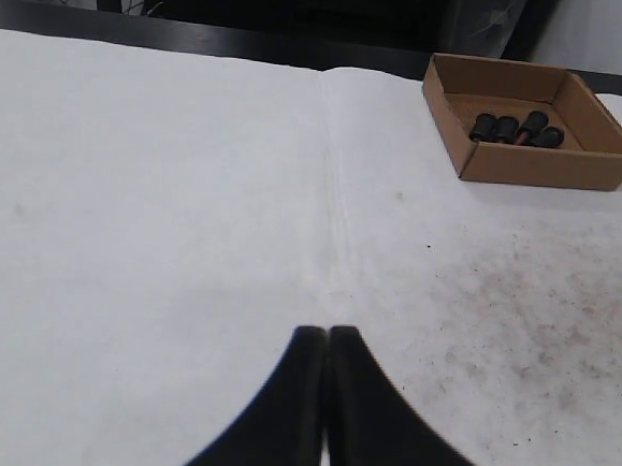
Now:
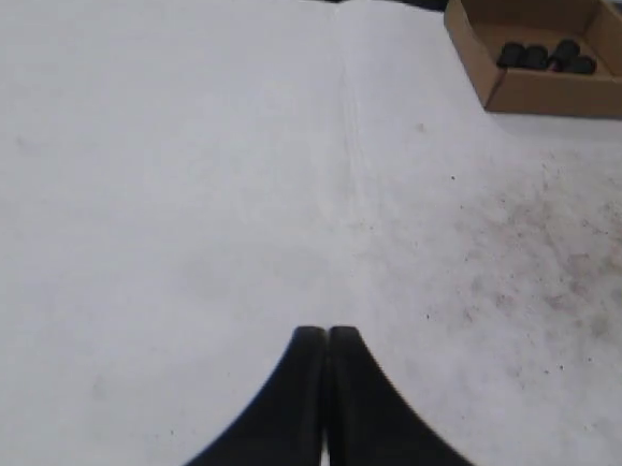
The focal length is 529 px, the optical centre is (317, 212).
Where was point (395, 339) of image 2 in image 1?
hidden
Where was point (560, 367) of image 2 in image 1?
[528, 440]
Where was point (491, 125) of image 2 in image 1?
[465, 193]
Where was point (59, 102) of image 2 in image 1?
[54, 169]
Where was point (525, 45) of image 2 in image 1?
[497, 116]
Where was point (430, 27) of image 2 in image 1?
[409, 95]
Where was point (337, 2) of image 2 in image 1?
[323, 71]
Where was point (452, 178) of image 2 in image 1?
[428, 247]
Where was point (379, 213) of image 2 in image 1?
[359, 281]
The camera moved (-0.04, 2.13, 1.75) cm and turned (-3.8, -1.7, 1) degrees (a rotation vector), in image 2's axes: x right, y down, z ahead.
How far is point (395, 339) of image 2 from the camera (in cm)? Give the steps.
Match in image 1: hidden, so can't triangulate
Depth by eye ≈ 27.3 cm
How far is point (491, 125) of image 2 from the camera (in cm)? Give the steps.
Match in image 1: (465, 193)
Lens distortion: small
With the camera's turn undone = (465, 193) rotated by (3.8, 1.7, -1) degrees = (482, 155)
Parallax in y = 155 - 125 = 30 px
Pixels from centre = 155 - 212 = -57 px
Depth = (focal length · move down - pixels from centre · move ahead) / parallax = (529 · 2.13 - (-57) · 1.75) / 30 = (1126.77 - (-99.75)) / 30 = 1226.52 / 30 = 40.9 cm
